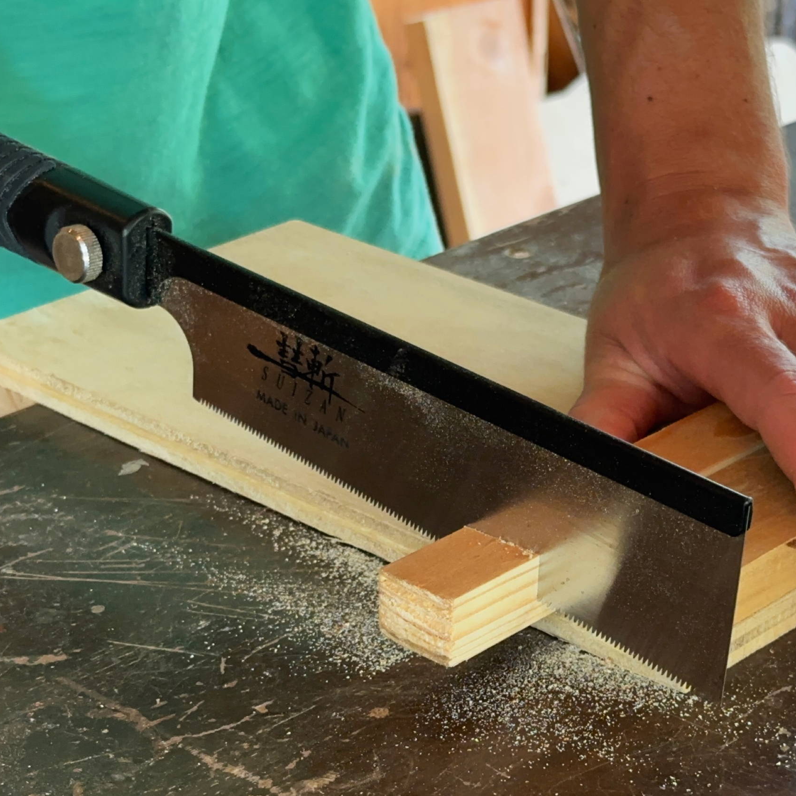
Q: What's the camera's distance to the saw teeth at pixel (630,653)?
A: 701 millimetres
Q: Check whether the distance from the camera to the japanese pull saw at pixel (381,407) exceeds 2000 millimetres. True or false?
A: false
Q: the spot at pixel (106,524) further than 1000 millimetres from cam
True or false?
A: false
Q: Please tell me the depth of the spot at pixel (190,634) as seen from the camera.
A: 725 millimetres
